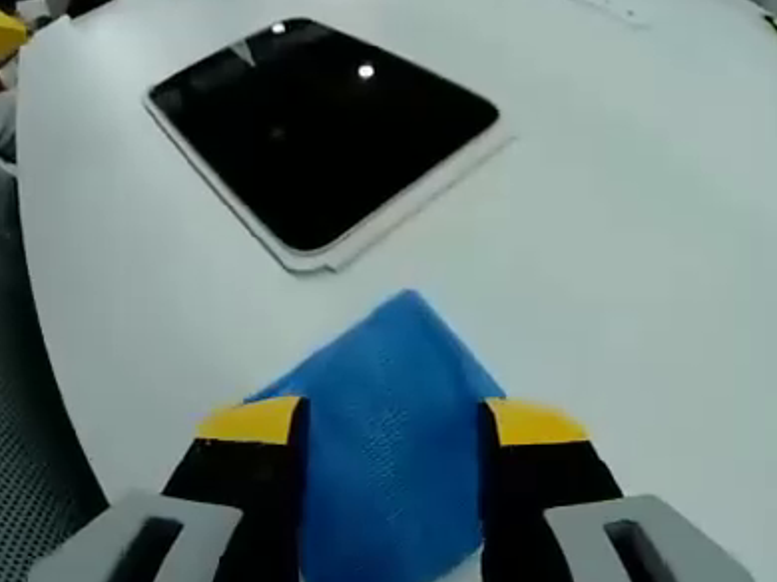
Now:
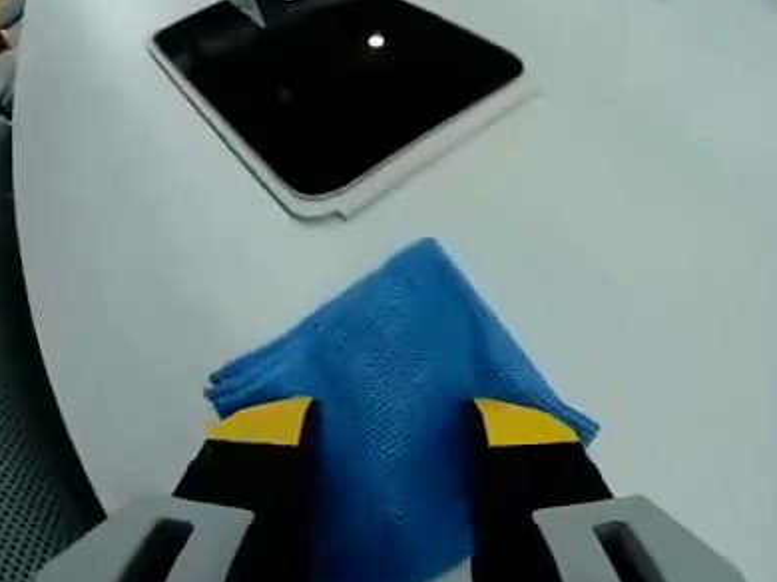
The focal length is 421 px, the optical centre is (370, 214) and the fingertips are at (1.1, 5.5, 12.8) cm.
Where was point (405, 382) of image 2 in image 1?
[395, 415]
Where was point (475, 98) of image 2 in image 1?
[454, 148]
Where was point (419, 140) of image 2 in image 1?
[402, 193]
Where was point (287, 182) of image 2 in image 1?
[281, 237]
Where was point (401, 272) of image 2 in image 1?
[386, 322]
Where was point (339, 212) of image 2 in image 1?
[329, 265]
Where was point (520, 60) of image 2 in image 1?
[496, 107]
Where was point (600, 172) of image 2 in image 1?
[575, 211]
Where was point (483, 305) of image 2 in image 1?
[464, 349]
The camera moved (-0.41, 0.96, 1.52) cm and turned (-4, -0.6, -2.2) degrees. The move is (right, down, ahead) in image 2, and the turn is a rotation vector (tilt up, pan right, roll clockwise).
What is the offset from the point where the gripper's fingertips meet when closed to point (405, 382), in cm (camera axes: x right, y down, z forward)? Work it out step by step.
Same point in image 1: (395, 415)
Lens distortion: too large to triangulate
Estimated depth ≈ 11.5 cm
Right of the camera ≈ 1.0 cm
Down from the camera ≈ 4.9 cm
Offset = (right, down, depth) - fingertips = (1.0, 4.9, 11.5) - (1.1, 5.5, 12.8) = (-0.1, -0.6, -1.3) cm
Between the fingers? yes
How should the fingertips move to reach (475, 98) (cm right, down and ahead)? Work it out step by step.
Same point in image 1: (454, 148)
Lens distortion: too large to triangulate
Estimated depth ≈ 20.8 cm
Right of the camera ≈ 5.5 cm
Down from the camera ≈ -6.0 cm
Offset = (right, down, depth) - fingertips = (5.5, -6.0, 20.8) - (1.1, 5.5, 12.8) = (4.4, -11.5, 8.0) cm
Between the fingers? no
